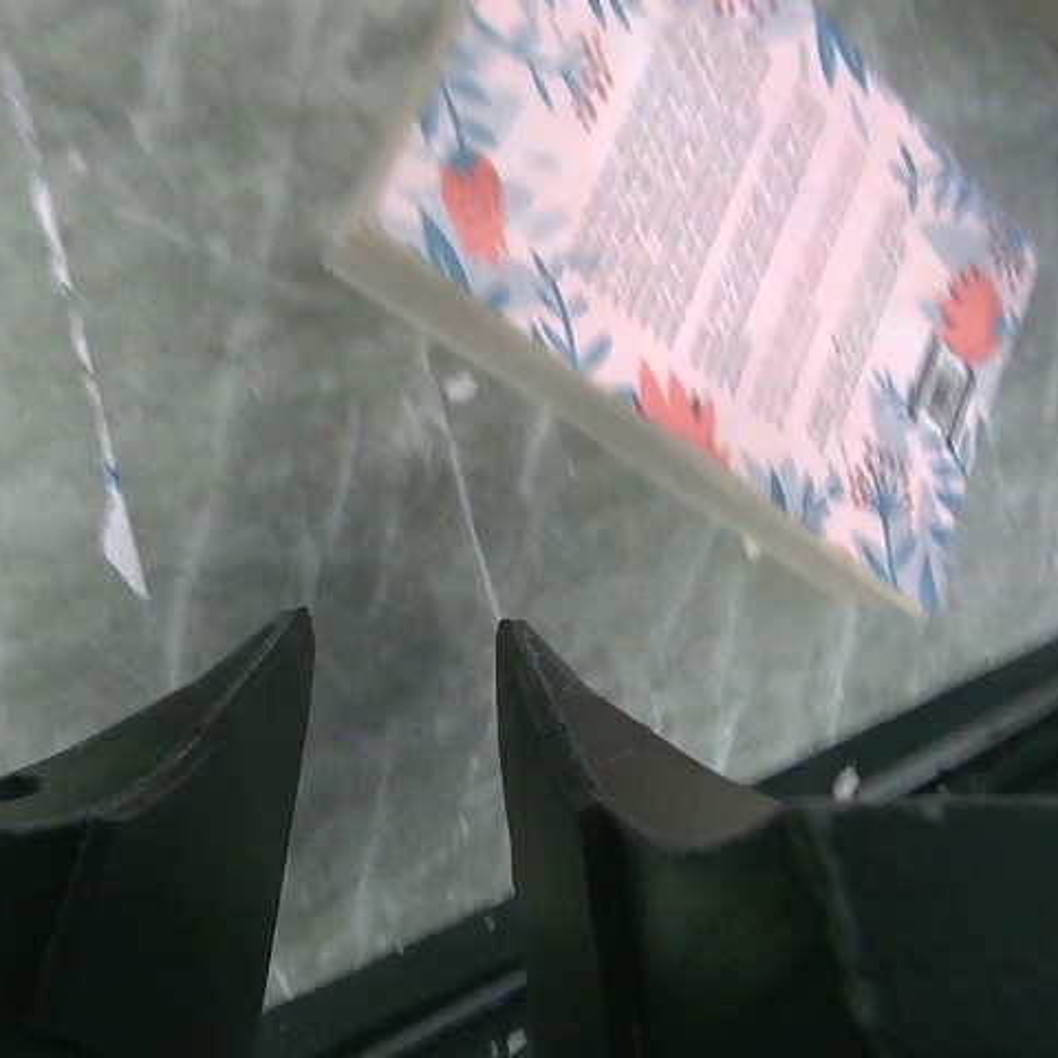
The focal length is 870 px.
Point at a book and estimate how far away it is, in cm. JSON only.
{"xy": [666, 210], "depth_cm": 20.5}
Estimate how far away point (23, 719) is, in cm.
17.6
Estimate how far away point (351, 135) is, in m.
0.20
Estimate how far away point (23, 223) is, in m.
0.17
